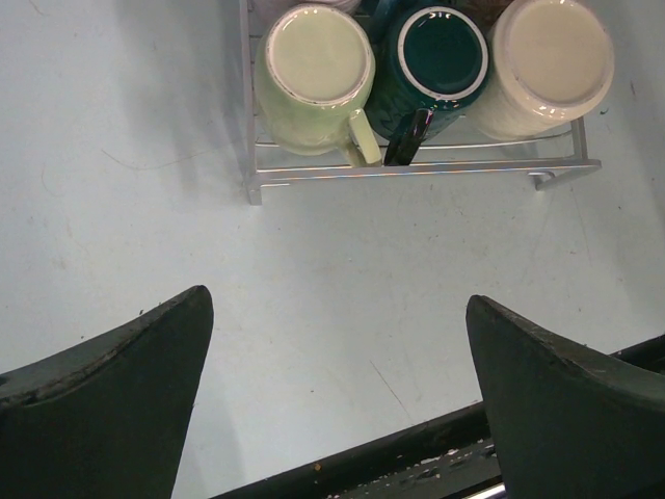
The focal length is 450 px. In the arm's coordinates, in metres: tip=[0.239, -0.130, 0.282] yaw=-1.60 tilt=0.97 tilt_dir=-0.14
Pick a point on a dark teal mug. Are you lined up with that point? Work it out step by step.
Dark teal mug: at (431, 68)
Where the gripper would land if lowered straight down: (294, 293)
Offset right in the picture: about 0.091 m
Offset up in the picture: about 0.162 m
Picture right, in the arm's axes = (cos(yaw), sin(yaw)) = (cos(-1.60), sin(-1.60)) = (-0.029, -1.000)
Picture up, in the arm's axes = (-sin(yaw), cos(yaw)) = (1.000, -0.029)
Move = offset right * picture right + offset up * picture up = 0.091 * (-0.029, -1.000) + 0.162 * (1.000, -0.029) = (0.159, -0.096) m
Target = tip + move = (0.239, -0.130) + (0.159, -0.096) = (0.398, -0.226) m
Length of the move = sqrt(0.159^2 + (-0.096)^2) = 0.186 m
Lined up (within 0.02 m)? 0.186 >= 0.02, so no
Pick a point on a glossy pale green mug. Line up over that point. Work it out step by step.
Glossy pale green mug: at (315, 59)
Where the gripper would land if lowered straight down: (294, 293)
Offset right in the picture: about 0.007 m
Offset up in the picture: about 0.159 m
Picture right, in the arm's axes = (cos(yaw), sin(yaw)) = (cos(-1.60), sin(-1.60)) = (-0.029, -1.000)
Picture up, in the arm's axes = (-sin(yaw), cos(yaw)) = (1.000, -0.029)
Move = offset right * picture right + offset up * picture up = 0.007 * (-0.029, -1.000) + 0.159 * (1.000, -0.029) = (0.159, -0.012) m
Target = tip + move = (0.239, -0.130) + (0.159, -0.012) = (0.398, -0.142) m
Length of the move = sqrt(0.159^2 + (-0.012)^2) = 0.159 m
Lined up to begin with (within 0.02 m)? 0.159 >= 0.02, so no
